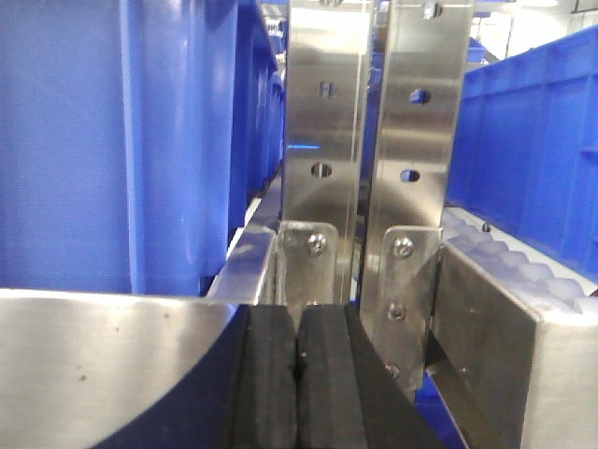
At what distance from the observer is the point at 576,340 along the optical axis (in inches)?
7.43

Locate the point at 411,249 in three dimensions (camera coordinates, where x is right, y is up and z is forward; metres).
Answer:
(0.080, -0.029, 0.299)

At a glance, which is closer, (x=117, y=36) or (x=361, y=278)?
(x=117, y=36)

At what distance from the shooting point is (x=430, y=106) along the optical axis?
279 millimetres

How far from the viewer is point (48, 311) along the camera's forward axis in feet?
0.59

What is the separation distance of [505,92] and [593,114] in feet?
0.48

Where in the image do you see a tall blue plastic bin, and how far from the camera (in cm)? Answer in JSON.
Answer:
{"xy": [112, 139], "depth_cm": 19.9}

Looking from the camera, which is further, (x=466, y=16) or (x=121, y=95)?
(x=466, y=16)

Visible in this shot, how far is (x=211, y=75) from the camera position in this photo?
0.22 meters

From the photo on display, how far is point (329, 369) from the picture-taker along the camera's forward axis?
0.275ft

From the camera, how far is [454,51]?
0.879 feet

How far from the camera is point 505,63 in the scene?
17.28 inches

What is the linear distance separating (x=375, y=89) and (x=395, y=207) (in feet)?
0.24

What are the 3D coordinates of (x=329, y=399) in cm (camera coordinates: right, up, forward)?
(0.7, -3.2, 7.5)

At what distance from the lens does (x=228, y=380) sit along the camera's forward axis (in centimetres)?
7.9

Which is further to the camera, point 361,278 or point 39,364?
point 361,278

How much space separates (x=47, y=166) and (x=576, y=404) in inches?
9.64

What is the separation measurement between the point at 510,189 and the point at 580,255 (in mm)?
112
